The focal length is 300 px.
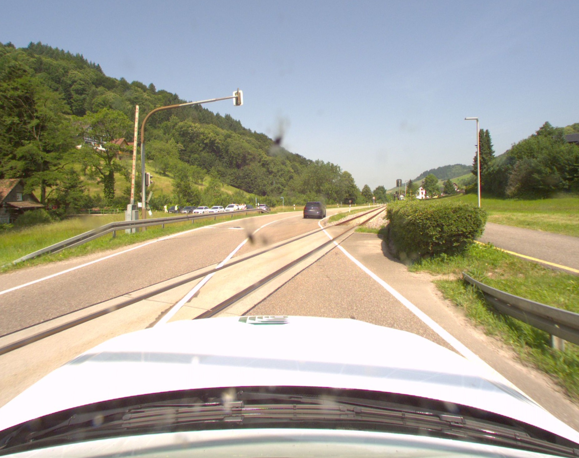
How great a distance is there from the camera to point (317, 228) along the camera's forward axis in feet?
54.8

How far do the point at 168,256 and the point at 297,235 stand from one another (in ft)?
20.7

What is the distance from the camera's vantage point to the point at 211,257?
8160 millimetres

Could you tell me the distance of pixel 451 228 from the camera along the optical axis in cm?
674

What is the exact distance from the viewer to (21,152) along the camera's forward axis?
3805cm

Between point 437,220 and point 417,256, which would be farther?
point 417,256

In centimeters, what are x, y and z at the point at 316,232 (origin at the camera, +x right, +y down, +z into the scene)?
(117, 12, 1461)

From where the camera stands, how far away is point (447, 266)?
652cm

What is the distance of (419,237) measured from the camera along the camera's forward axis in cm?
723

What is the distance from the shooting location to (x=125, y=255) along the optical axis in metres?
8.16

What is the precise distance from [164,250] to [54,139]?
49040 mm

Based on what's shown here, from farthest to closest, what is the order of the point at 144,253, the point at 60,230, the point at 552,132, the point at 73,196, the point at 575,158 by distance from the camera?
the point at 552,132, the point at 575,158, the point at 73,196, the point at 60,230, the point at 144,253

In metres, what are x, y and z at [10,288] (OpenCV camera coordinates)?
(-4.89, 1.04, 4.95)

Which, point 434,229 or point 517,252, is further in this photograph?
point 517,252

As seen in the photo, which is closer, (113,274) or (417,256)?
(113,274)

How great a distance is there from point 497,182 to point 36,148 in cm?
9292

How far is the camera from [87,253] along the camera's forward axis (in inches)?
321

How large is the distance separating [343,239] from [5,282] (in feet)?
33.0

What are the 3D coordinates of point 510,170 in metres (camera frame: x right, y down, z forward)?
(45.49, -12.29, 67.81)

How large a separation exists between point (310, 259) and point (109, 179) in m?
62.8

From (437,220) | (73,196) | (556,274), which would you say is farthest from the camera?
(73,196)

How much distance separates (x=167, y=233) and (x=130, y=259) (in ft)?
18.8

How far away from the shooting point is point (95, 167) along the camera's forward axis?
53.4 m
